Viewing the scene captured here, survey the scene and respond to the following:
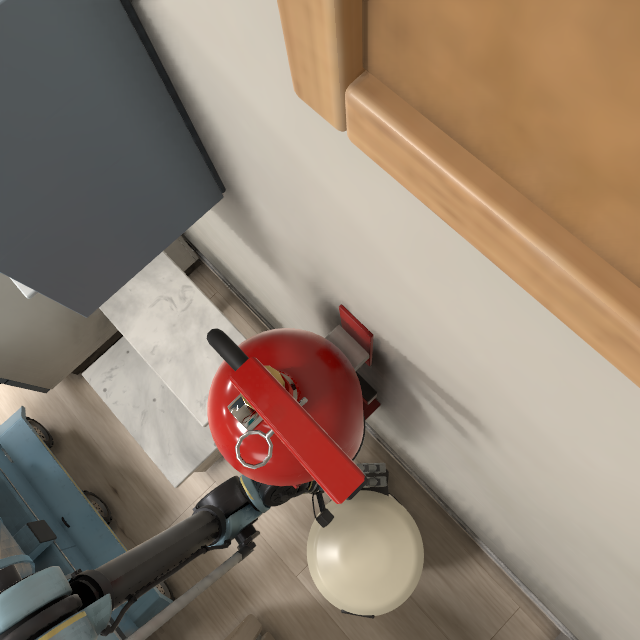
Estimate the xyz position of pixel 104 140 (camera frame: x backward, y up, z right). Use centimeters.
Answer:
(-34.1, 11.6, -13.9)

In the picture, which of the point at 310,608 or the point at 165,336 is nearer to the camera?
the point at 165,336

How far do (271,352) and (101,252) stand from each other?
0.524 ft

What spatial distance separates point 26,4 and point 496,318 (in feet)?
0.85

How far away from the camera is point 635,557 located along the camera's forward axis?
1.076 feet

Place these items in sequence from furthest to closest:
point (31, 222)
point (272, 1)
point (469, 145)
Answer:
point (31, 222) > point (272, 1) > point (469, 145)

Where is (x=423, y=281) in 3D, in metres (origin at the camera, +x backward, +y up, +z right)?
(-0.257, 0.019, 0.050)

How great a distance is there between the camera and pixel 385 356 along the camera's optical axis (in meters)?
0.49

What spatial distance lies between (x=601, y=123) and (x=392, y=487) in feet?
4.95

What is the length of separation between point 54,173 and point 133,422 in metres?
1.13

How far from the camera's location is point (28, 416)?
5.383ft

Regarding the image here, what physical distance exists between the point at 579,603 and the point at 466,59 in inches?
32.88

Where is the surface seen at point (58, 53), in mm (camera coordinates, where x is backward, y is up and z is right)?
(-278, 140, -137)

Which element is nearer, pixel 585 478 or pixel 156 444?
pixel 585 478

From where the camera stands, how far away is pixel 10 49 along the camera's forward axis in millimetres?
259

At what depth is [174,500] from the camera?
1.54 metres

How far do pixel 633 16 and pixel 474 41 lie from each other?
0.03m

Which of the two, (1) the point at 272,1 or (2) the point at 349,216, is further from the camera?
(2) the point at 349,216

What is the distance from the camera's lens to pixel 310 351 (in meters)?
0.46

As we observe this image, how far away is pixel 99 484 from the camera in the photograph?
5.146ft

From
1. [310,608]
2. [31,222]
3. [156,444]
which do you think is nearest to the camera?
[31,222]

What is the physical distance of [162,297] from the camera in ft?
3.83

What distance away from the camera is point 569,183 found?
4.11 inches
